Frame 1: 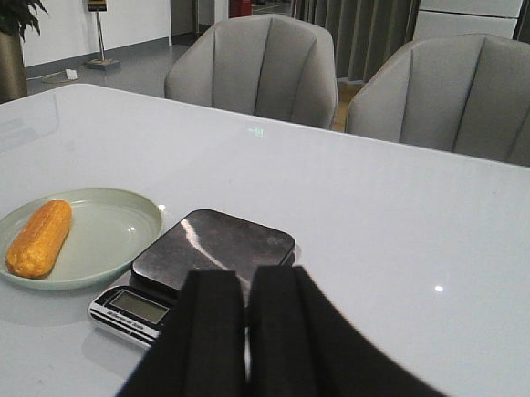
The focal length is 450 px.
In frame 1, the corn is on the left.
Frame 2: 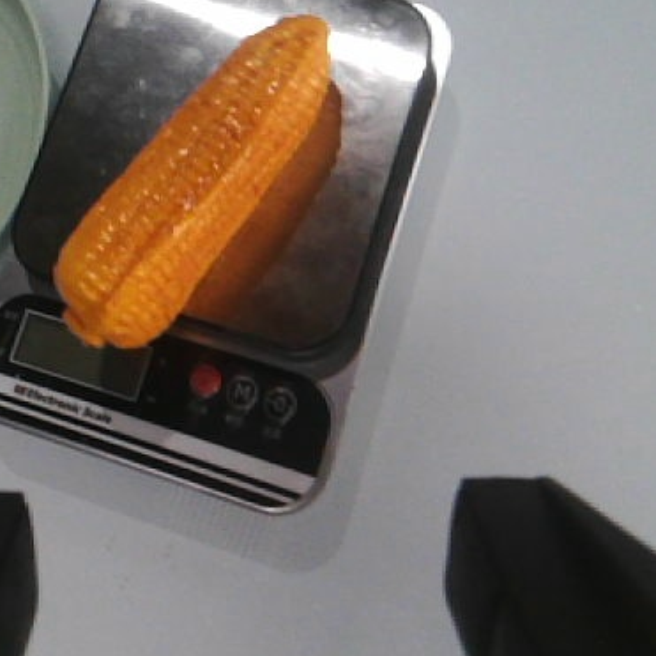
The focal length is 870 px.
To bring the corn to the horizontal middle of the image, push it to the right.
